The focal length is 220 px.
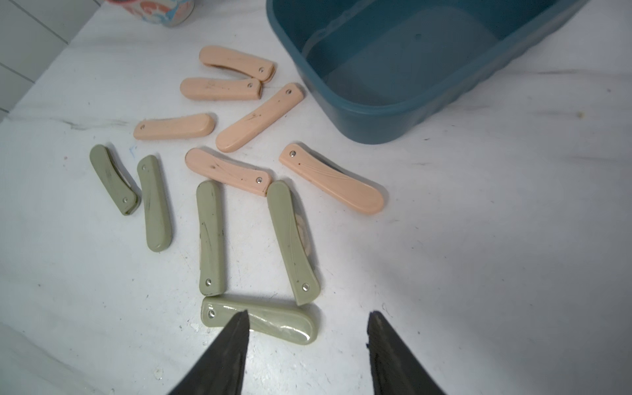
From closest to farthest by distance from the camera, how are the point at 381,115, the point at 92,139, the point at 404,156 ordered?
the point at 381,115 → the point at 404,156 → the point at 92,139

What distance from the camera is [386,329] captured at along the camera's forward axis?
8.0 cm

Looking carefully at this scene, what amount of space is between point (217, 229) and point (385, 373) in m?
0.167

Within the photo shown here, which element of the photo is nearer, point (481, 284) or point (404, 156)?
point (481, 284)

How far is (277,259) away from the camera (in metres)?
0.191

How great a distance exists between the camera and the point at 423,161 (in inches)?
7.21

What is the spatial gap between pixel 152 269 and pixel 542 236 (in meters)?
0.322

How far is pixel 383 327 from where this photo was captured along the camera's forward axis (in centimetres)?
8.1

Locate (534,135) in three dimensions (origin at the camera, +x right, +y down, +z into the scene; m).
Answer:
(0.174, -0.044, 0.169)

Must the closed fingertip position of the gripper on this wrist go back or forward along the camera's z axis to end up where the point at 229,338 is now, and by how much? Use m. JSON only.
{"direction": "back", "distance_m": 0.019}

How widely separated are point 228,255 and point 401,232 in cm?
15.0

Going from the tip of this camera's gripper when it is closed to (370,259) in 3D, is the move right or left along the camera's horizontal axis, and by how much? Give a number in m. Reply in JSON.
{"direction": "right", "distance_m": 0.049}

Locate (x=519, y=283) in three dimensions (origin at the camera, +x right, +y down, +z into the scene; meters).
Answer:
(0.144, 0.054, 0.150)

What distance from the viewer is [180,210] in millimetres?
224

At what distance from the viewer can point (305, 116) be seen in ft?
0.718

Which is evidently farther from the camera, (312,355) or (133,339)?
(133,339)

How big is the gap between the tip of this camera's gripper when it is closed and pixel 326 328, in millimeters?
87

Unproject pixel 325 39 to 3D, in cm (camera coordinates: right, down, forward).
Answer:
(1.9, -15.3, 23.1)

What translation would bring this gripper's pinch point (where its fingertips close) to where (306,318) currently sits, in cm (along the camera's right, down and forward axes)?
(-0.1, 3.3, 6.9)

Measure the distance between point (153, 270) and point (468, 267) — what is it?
0.891 feet

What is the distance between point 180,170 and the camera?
9.31 inches

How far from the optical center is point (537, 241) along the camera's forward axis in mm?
154

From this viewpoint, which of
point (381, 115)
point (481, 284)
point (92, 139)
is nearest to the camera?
point (381, 115)

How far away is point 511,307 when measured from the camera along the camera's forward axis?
0.148m

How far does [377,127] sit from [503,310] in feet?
0.470

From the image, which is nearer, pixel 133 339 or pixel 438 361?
pixel 438 361

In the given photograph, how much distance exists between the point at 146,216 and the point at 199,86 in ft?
0.464
